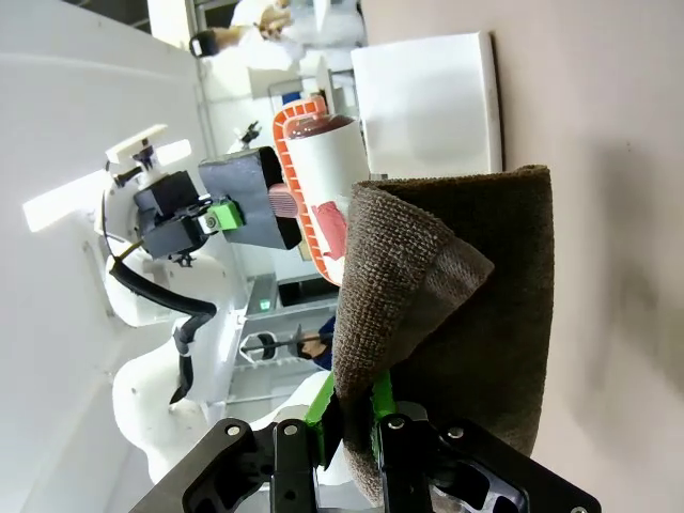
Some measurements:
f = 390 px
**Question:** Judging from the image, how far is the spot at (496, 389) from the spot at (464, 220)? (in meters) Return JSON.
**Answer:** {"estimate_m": 0.067}

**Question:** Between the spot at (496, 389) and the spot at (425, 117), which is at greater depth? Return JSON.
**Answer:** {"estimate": "spot at (425, 117)"}

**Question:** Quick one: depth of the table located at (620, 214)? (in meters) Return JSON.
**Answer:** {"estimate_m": 0.149}

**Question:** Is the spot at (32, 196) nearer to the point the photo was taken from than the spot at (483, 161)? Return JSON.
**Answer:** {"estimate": false}

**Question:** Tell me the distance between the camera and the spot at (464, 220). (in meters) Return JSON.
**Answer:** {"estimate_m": 0.126}

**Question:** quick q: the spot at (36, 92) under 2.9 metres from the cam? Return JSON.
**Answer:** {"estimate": true}

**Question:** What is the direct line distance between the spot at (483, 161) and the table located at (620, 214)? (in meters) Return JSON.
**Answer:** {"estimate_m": 0.127}

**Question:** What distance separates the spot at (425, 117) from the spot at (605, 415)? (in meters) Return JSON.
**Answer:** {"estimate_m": 0.240}

